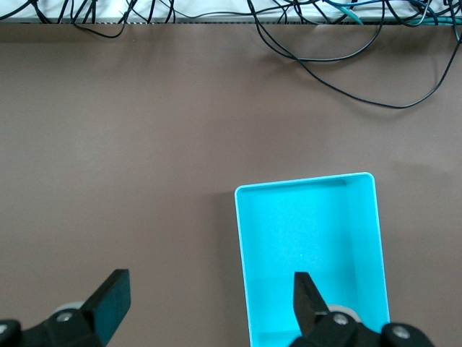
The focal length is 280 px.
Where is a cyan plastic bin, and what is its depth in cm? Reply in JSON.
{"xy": [313, 225], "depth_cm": 58.0}
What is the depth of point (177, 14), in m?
0.594
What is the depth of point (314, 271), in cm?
57.8
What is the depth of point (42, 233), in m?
0.584
